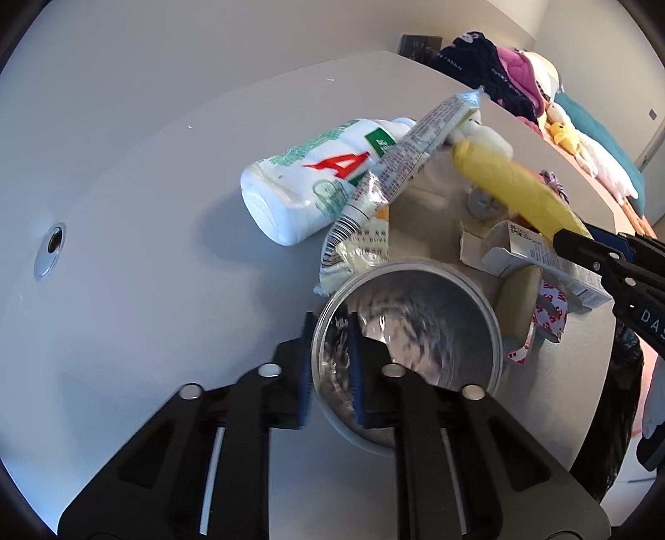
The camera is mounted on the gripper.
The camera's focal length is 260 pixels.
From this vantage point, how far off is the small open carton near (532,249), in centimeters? 13 centimeters or so.
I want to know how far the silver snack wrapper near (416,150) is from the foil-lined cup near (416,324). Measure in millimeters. It comes to 87 millimeters.
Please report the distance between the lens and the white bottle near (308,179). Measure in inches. 5 inches or so.
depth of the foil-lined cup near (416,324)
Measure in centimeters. I'd say 12 centimeters.
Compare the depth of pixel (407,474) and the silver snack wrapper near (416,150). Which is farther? The more distant is the silver snack wrapper near (416,150).
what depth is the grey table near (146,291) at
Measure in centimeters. Roughly 13 centimeters.
